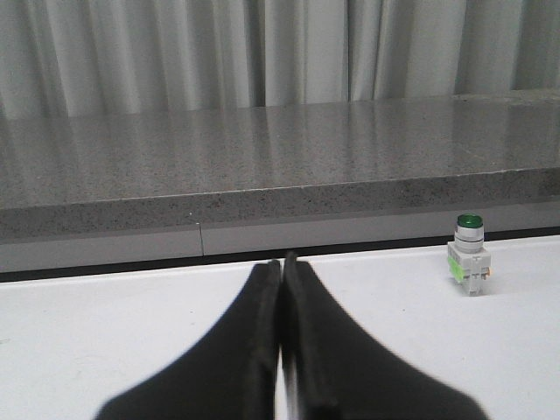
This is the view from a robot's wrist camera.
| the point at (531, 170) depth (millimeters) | 517 |
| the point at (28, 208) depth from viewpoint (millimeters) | 494 |
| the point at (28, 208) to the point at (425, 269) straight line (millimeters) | 461 |
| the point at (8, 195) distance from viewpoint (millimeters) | 537 |
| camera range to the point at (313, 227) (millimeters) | 540 |
